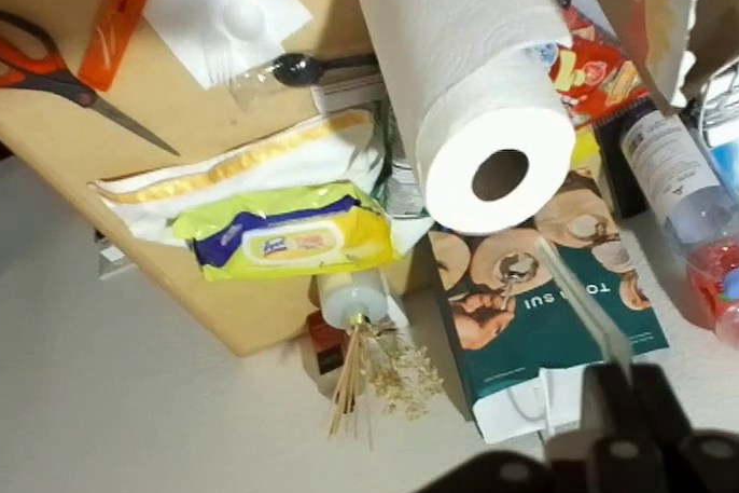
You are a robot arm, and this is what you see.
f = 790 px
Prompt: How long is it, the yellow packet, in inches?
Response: Probably 8.1 inches.

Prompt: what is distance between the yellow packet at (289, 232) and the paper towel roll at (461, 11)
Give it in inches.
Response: 16.2 inches or so.

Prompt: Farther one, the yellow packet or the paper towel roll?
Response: My answer is the yellow packet.

